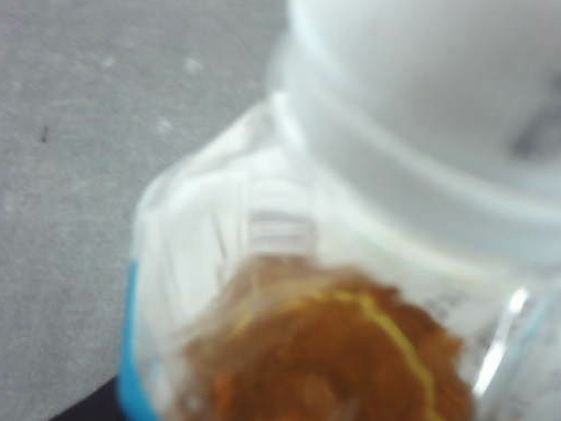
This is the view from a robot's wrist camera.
Camera-to-point (x=187, y=19) range, in millimeters? A rough figure will do.
457 mm
What's the depth of point (x=67, y=188) in this frame, in millimeters? A rough figure will do.
330 mm
Give the depth of point (x=221, y=134) relative to the camera. (Unit: millimeters) A rough figure will do.
370 mm
In this image, which is closer: point (x=190, y=154) or point (x=371, y=332)?
Point (x=371, y=332)
Determine the distance from point (x=67, y=188) to point (x=221, y=134). (Unit: millimeters) A rough figure will do.
108 mm
Relative to the camera, is point (x=168, y=375) farther off than point (x=69, y=230)? (Y/N)
N
